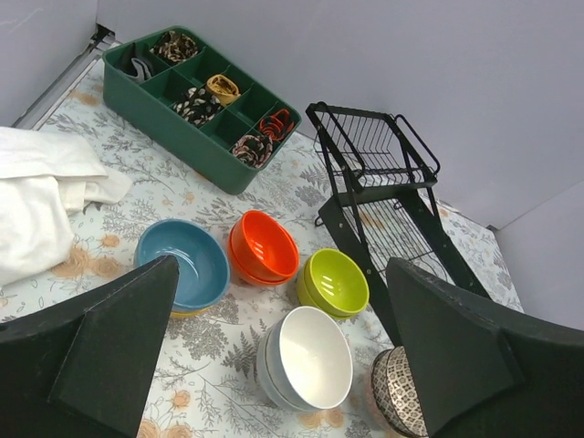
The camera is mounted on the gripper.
What's the orange bowl at column 265, row 248's width? Use a full sentence. The true width of the orange bowl at column 265, row 248 is 108 mm.
In three-dimensional space, how far apart are the lime-green bowl at column 335, row 282 and the blue bowl at column 203, row 265? Use a full sentence. Measured point to point, the lime-green bowl at column 335, row 282 and the blue bowl at column 203, row 265 are 236 mm apart.
